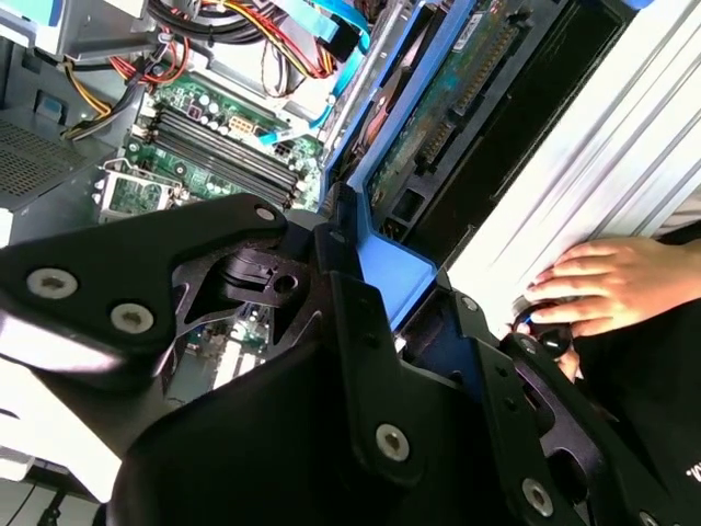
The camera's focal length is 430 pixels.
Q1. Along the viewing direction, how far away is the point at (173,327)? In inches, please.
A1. Approximately 2.7in

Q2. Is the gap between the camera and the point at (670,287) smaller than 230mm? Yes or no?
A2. No

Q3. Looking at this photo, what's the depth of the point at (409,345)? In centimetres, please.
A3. Approximately 13.3cm

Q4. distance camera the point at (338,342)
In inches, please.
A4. Approximately 3.1in

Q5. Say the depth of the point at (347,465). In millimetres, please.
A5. Approximately 62mm

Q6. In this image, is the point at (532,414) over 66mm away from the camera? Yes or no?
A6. Yes

